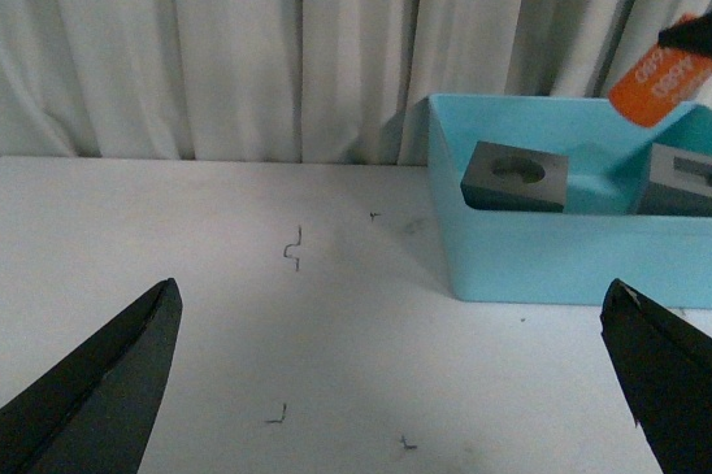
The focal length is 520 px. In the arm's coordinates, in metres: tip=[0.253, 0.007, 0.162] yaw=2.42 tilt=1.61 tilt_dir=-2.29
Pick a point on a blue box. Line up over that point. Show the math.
Blue box: pixel (506, 256)
Spot straight below the gripper: below the image
Offset right in the image ≈ 0.139 m
Offset up in the image ≈ 0.262 m
Image right, in the arm's axes = (cos(yaw), sin(yaw)) = (cos(2.42), sin(2.42)) = (-0.751, 0.661)
Image up, in the arm's axes = (-sin(yaw), cos(yaw)) = (-0.661, -0.751)
Move = offset right × image right + offset up × image up = 0.139 × (-0.751, 0.661) + 0.262 × (-0.661, -0.751) = (-0.278, -0.105) m
New position = tip + move = (0.253, 0.007) + (-0.278, -0.105) = (-0.025, -0.098) m
Length of the move = √((-0.278)² + (-0.105)²) = 0.297 m
Lined up before moving (within 0.02 m)? 0.297 ≥ 0.02, so no
